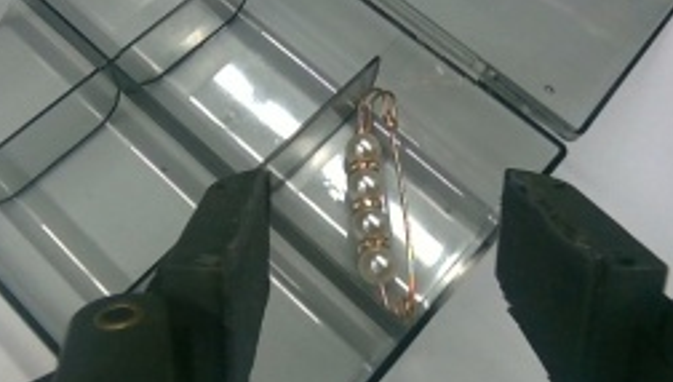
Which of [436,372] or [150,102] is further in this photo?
[150,102]

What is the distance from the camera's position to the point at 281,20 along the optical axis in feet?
0.689

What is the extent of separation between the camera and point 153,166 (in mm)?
188

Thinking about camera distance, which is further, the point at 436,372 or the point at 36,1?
the point at 36,1

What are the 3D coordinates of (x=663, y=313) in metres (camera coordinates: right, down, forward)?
(0.040, 0.015, 0.072)

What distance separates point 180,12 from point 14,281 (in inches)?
3.91

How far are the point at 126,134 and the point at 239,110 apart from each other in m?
0.038

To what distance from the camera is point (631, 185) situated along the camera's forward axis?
7.78 inches

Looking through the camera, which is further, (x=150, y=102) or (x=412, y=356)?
(x=150, y=102)

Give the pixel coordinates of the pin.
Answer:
(375, 212)

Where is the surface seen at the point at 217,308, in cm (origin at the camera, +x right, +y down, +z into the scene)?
(-1.5, 1.5, 7.2)

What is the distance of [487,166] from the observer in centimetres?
19.4

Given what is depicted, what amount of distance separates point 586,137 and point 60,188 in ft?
0.585

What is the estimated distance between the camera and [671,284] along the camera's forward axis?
0.185 meters

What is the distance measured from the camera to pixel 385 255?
17.9cm

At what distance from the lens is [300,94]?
201mm

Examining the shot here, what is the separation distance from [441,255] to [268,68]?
0.088m

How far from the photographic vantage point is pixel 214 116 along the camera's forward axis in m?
0.195
